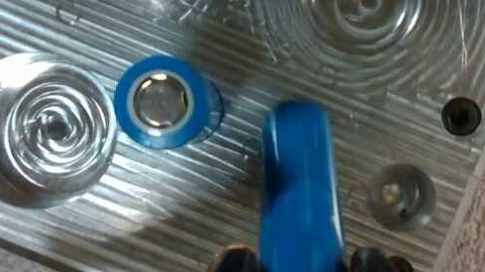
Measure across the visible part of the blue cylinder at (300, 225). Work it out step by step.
Real size ≈ 1.6 cm
Edge pixels: (260, 231), (340, 221)
Size in pixels = √((340 - 260)² + (231 - 221)²) = 81 px
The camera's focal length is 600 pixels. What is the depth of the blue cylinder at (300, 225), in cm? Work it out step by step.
Distance = focal length · real size / size in pixels = 600 · 1.6 / 81 = 11.9 cm
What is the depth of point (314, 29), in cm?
16.0
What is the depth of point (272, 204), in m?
0.117
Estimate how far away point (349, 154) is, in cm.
16.0
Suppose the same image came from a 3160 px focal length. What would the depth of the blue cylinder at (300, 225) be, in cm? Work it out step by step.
Distance = focal length · real size / size in pixels = 3160 · 1.6 / 81 = 62.4 cm
